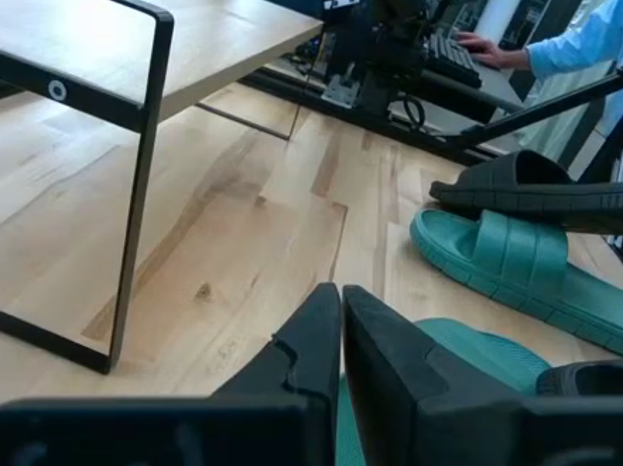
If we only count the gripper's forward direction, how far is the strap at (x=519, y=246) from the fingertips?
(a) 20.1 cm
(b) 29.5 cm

(b)

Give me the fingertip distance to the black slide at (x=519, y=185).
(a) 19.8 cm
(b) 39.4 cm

(b)

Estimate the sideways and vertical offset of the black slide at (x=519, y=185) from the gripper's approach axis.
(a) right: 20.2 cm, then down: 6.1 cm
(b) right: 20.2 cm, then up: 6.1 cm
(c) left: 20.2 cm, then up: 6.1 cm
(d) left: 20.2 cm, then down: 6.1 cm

(a)

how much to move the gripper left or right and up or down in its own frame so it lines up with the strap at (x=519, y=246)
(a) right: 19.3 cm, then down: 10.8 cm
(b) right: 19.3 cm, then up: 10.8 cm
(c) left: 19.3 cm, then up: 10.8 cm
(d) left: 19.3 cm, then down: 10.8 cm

(a)

